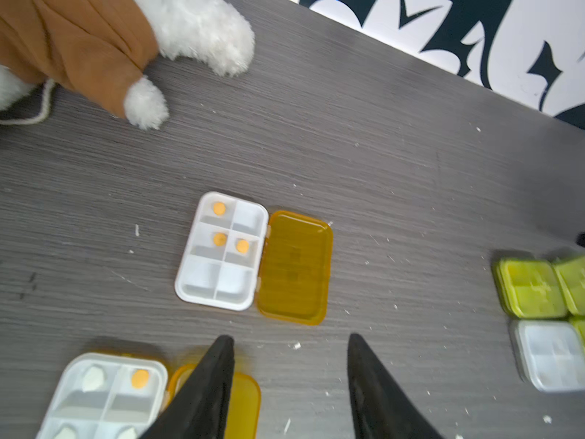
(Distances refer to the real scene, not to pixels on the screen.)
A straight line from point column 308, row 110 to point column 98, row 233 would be 26.8 cm long.
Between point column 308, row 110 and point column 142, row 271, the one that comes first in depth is point column 142, row 271.
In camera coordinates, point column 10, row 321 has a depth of 17.0 cm.
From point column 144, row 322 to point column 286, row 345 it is 12.3 cm.
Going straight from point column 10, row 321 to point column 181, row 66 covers 27.2 cm.
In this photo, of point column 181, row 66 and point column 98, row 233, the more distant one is point column 181, row 66.
